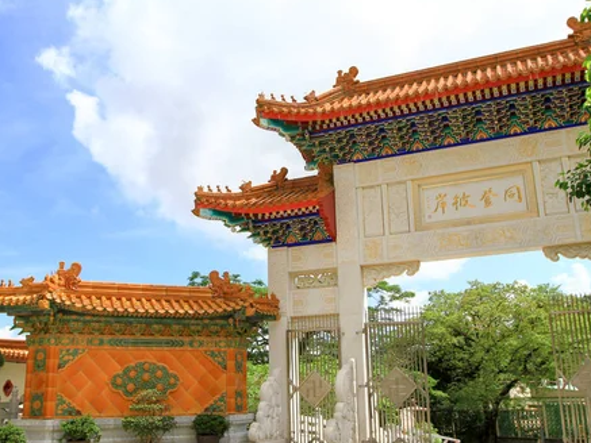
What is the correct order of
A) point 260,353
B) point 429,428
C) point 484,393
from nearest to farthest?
point 429,428 → point 484,393 → point 260,353

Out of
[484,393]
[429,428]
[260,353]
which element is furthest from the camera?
[260,353]

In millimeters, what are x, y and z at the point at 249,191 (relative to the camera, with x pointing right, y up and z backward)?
(-903, 596, -11903)

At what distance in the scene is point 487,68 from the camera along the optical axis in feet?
35.2

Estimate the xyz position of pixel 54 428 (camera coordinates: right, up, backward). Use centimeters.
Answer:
(-380, -328, -951)

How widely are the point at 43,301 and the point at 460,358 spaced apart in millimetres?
16623

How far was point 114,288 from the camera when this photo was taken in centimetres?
1044

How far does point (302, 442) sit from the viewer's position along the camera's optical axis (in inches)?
411

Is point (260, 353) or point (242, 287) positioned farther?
point (260, 353)

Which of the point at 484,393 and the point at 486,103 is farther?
the point at 484,393

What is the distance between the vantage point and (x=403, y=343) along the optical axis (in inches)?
392

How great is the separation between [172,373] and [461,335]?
1449 centimetres

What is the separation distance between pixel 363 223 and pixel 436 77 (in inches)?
119

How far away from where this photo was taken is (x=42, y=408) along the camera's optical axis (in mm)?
9602

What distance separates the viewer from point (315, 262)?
35.7 ft

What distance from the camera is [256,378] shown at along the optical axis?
21.4 meters

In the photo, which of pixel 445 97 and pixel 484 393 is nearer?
pixel 445 97

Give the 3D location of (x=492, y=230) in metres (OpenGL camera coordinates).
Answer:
(3.19, -0.14, -9.83)

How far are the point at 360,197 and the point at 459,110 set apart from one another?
2231mm

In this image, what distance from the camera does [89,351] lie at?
33.1 ft

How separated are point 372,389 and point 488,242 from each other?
3.06m

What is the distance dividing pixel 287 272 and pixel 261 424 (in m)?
2.69

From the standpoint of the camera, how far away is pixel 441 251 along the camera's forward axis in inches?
396
